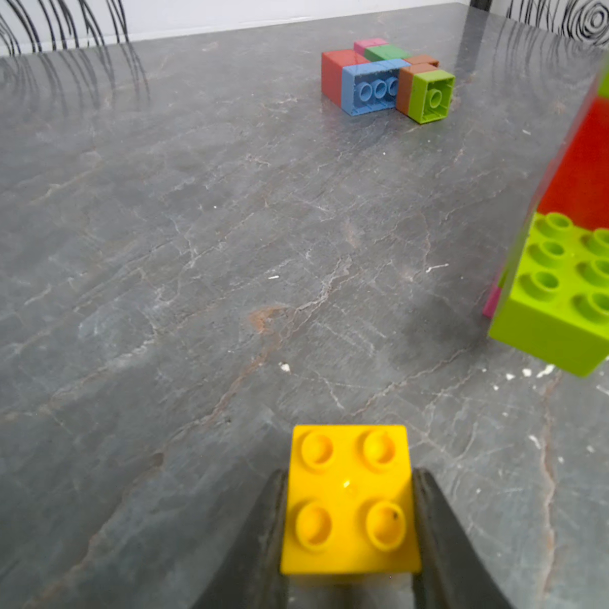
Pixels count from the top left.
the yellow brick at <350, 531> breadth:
1.2 in
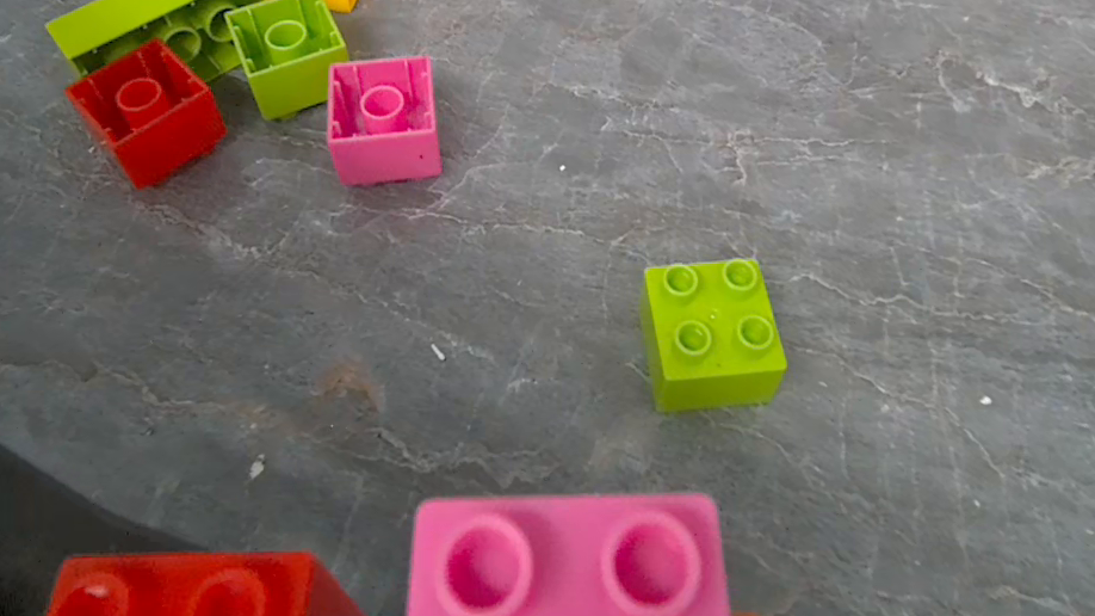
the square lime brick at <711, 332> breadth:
1.3 in
